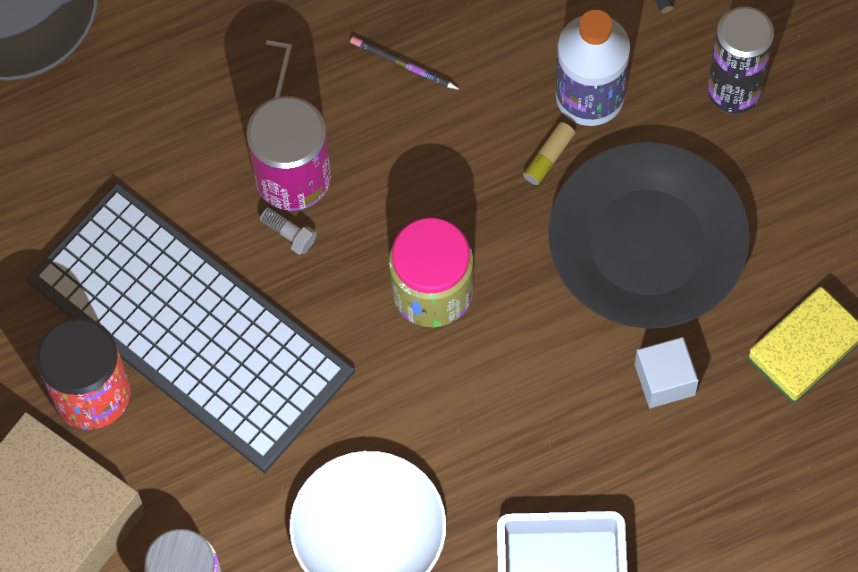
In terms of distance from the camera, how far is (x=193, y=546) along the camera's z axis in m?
2.543

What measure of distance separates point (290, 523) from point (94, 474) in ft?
0.618

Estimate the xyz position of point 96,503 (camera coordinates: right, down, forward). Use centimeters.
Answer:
(-30.0, 19.7, 259.7)

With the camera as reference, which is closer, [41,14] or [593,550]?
[593,550]

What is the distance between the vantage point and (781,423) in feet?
8.800

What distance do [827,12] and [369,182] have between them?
0.485 metres

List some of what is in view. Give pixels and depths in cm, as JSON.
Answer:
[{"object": "pen", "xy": [402, 63], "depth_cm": 281.5}, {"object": "jar", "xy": [431, 272], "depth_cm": 263.5}]

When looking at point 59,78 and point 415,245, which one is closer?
point 415,245

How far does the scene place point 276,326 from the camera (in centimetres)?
271.1

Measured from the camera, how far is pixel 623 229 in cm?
275.1

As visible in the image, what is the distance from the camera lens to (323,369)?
2691 millimetres

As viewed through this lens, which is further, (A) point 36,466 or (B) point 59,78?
(B) point 59,78

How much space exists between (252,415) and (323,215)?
0.218 m

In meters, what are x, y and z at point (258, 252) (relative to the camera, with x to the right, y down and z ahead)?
(-0.163, -0.032, 2.753)

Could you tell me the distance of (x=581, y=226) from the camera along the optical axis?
274.8 centimetres

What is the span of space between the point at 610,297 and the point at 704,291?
8.9 cm

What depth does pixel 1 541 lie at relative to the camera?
8.485 ft

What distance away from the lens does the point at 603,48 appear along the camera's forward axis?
8.788 ft
